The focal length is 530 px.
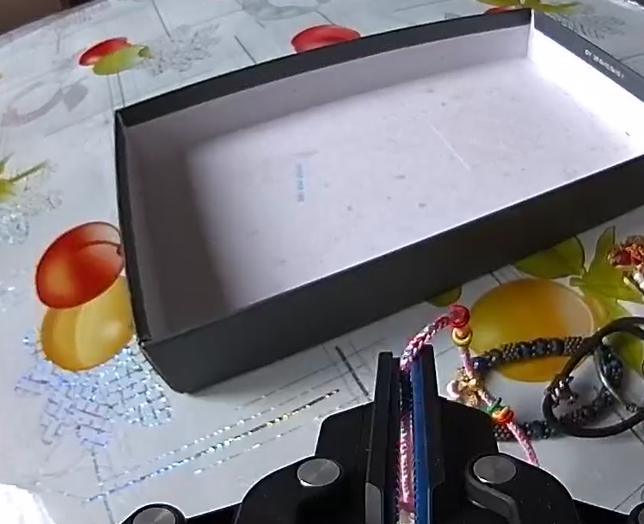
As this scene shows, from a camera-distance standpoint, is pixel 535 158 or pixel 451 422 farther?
pixel 535 158

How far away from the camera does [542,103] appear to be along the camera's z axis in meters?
0.31

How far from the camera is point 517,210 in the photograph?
20.1cm

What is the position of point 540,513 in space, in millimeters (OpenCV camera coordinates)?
(30, 37, 66)

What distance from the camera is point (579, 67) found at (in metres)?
0.31

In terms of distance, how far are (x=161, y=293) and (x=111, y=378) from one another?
0.05 m

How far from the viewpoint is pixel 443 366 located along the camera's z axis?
0.667ft

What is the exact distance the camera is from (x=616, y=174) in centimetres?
21.1

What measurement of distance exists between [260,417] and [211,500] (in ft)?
0.13

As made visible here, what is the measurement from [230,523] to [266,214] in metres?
0.20

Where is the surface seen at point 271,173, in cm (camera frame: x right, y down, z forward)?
(-2.8, -4.8, 28.8)

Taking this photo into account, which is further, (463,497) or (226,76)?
(226,76)

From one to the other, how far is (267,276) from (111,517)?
0.13m

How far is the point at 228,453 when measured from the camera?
191 mm

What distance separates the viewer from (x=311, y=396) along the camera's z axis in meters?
0.20

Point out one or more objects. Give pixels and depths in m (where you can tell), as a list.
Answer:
- pink braided cord bracelet (423, 339)
- shallow dark box (407, 271): 0.203 m

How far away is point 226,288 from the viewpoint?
239 millimetres
